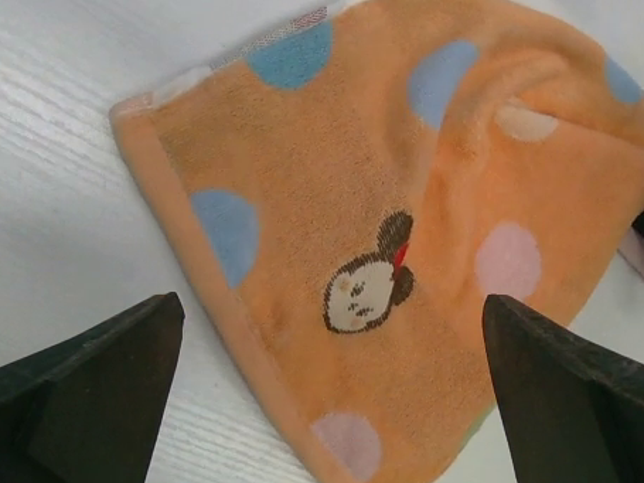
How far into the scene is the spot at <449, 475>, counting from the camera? 29.1 centimetres
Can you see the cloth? Yes
